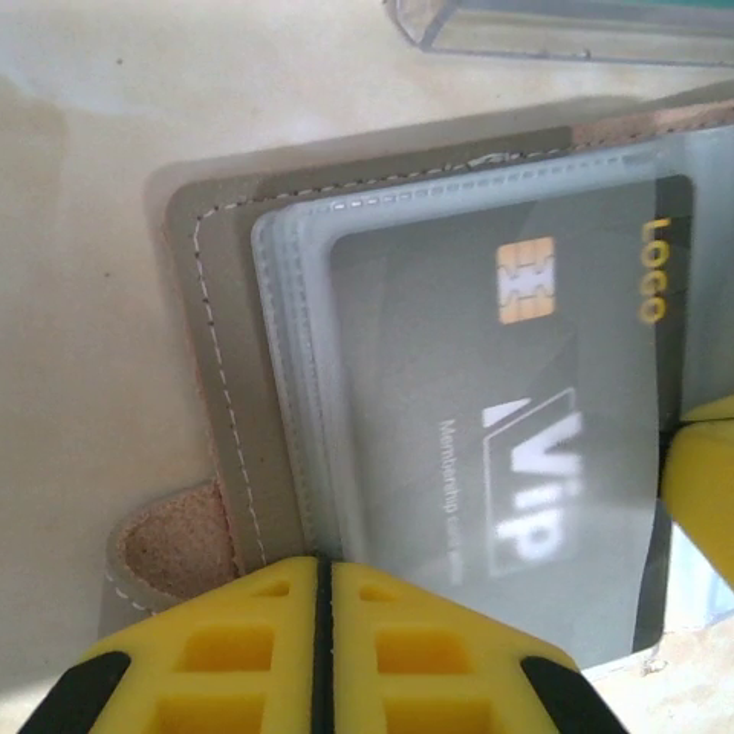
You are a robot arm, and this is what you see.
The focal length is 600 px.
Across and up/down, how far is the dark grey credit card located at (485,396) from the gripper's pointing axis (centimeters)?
right 2.3, then up 3.1
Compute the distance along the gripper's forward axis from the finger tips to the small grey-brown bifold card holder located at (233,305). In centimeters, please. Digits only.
0.7
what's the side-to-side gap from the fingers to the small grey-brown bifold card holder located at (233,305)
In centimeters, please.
left 1.2
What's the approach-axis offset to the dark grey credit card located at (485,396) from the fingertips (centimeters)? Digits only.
0.7
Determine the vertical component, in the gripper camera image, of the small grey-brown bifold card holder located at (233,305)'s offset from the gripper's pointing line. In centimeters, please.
up 4.5
